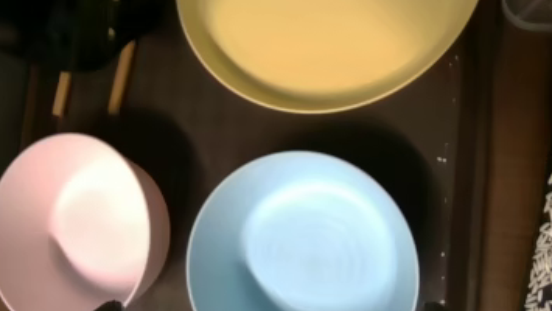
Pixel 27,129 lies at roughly 36.7 cm from the camera.
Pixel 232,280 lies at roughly 29.1 cm from the camera.
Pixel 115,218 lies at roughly 33.6 cm from the camera.
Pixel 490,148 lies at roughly 27.5 cm from the camera.
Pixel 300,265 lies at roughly 29.6 cm from the camera.
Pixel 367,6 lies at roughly 30.3 cm from the camera.
